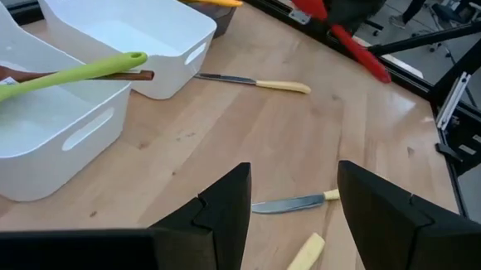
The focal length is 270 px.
Input: Is the knife near <289, 204> beyond where the jaws end up after a 300 millimeters advance along their pointing direction? Write 1 for yes and 0 for no.
Output: 0
Input: Is the gripper more to the left than the green spoon near <71, 76> is? Write 1 for yes and 0 for no.
Output: 0
Input: Would the gripper still be short of the green spoon near <71, 76> after advancing 370 millimeters in the direction it points? Write 1 for yes and 0 for no.
Output: 0
Input: I'm the arm. In my wrist camera, how far is the knife near <289, 204> above or below where I'm pointing? Roughly is fine.
Output: down 147 millimeters
